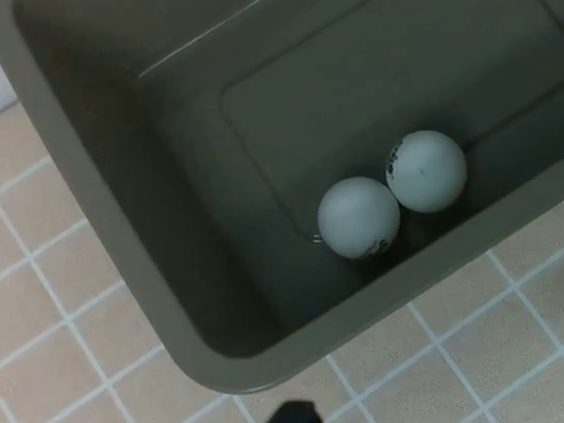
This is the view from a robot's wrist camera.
How distant is the point at column 339, row 89 from the point at column 291, row 98? In metres, please.
Answer:
0.025m or so.
depth of the point at column 513, row 123
In metres, please.
Answer:
Depth: 0.467m.
I'm wondering how far the point at column 344, row 220 is from the point at column 513, row 123. In metres, please.
Answer:
My estimate is 0.106m.
Can you tell if the point at column 301, row 384 is more than 0.19m away from the camera? Return a boolean.
Answer:
True
distance from camera to the point at column 487, row 263? In metres, please.
Answer:
Estimated at 0.453m.
I'd like to know the distance between the point at column 301, row 384 and the point at column 309, row 294. In metres, please.
Answer:
It's about 0.044m.
What distance is the point at column 344, row 220 from the camera at? In metres, please.
Answer:
I'd estimate 0.437m.
Could you estimate how far the point at column 339, row 89 is from the camera? In metres, please.
Answer:
0.490m, roughly.
